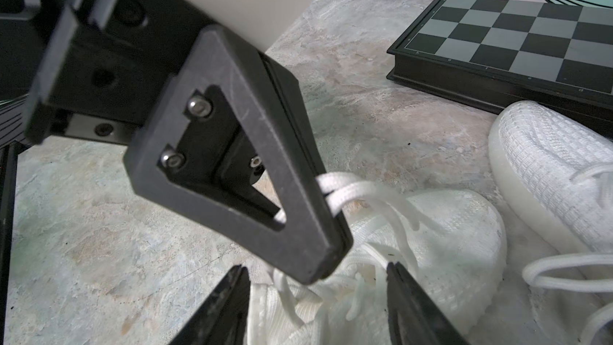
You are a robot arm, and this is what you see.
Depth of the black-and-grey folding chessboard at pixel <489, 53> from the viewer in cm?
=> ~25.9 cm
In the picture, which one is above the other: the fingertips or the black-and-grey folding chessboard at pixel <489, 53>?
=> the black-and-grey folding chessboard at pixel <489, 53>
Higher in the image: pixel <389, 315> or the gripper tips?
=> the gripper tips
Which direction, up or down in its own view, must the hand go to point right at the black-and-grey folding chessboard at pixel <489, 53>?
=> up
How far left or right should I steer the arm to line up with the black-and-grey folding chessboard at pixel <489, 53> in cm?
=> right 18.4 cm
